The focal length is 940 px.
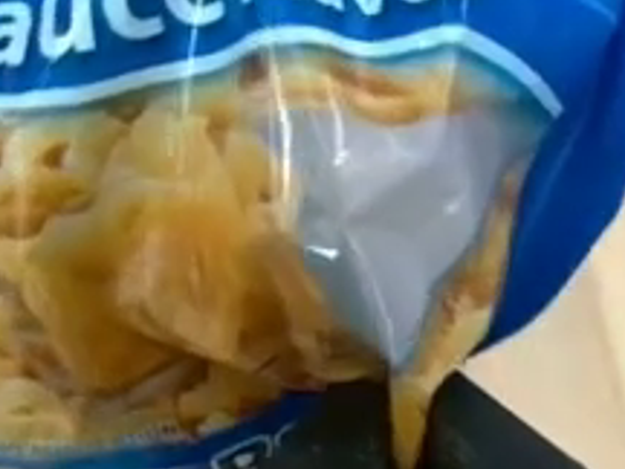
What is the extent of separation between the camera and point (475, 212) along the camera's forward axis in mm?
96

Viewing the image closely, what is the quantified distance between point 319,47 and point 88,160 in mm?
27

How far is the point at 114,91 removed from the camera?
3.81 inches

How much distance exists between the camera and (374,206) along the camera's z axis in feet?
0.304

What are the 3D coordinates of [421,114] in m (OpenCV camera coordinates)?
(0.011, -0.012, 0.094)

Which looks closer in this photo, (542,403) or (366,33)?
(366,33)

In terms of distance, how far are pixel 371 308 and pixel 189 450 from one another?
26 mm

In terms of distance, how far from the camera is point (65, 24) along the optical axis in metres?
0.097

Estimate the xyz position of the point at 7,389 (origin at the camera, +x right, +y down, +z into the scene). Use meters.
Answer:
(-0.033, 0.016, 0.098)

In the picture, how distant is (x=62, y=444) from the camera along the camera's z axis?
99 millimetres

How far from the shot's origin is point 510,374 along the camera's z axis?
7.92 inches

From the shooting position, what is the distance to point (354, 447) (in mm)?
82

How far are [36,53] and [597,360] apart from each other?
14.7cm

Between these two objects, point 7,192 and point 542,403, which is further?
point 542,403

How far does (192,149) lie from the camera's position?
0.312ft

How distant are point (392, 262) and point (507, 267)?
13 millimetres

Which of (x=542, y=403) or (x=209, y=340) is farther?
(x=542, y=403)
